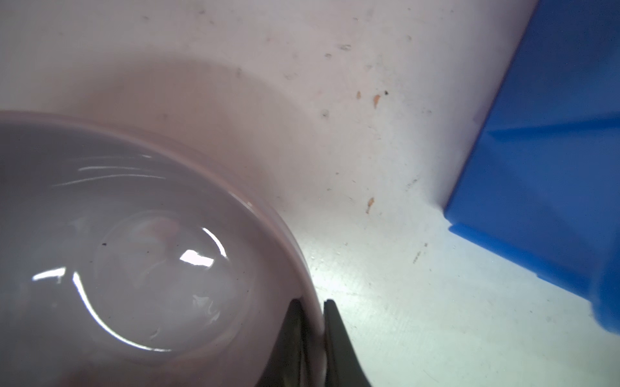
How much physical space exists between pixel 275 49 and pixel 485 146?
0.474 ft

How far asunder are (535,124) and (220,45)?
0.172 m

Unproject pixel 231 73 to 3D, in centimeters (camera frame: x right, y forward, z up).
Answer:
(-4.4, 11.8, 5.9)

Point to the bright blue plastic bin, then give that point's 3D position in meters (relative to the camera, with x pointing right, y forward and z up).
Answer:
(543,168), at (0.114, 0.107, 0.010)

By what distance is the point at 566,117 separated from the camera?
0.103 meters

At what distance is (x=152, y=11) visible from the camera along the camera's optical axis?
0.107 meters

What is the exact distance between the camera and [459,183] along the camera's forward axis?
0.507 ft

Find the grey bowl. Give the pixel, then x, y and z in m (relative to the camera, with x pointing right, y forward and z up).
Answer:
(134,251), at (-0.089, 0.109, -0.029)

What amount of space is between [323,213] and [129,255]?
106mm

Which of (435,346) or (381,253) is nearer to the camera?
(381,253)

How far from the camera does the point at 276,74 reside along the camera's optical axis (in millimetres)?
123

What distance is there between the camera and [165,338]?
12.1cm

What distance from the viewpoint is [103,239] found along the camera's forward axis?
0.340 ft

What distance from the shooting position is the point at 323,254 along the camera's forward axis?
0.147 metres

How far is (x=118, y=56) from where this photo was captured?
0.107 m

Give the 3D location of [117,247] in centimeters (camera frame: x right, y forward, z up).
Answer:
(-9.6, 10.6, -2.6)

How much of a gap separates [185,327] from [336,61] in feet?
0.551

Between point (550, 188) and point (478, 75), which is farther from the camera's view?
point (478, 75)

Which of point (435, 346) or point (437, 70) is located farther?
point (435, 346)
